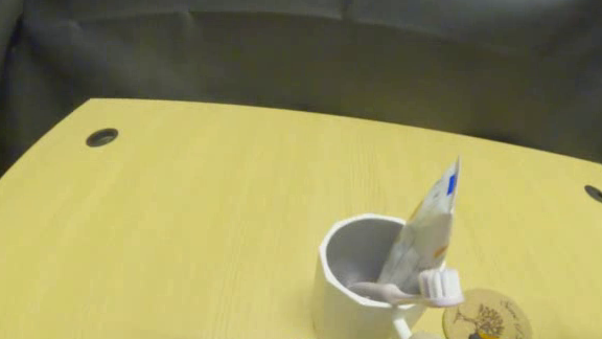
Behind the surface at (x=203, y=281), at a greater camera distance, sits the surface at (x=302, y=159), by 192 mm.
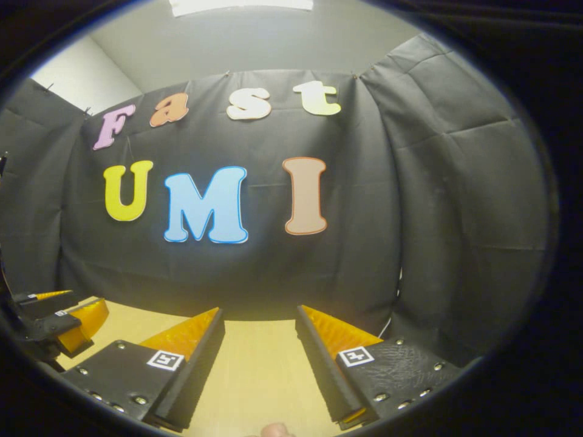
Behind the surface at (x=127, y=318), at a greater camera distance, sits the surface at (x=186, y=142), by 252 mm.
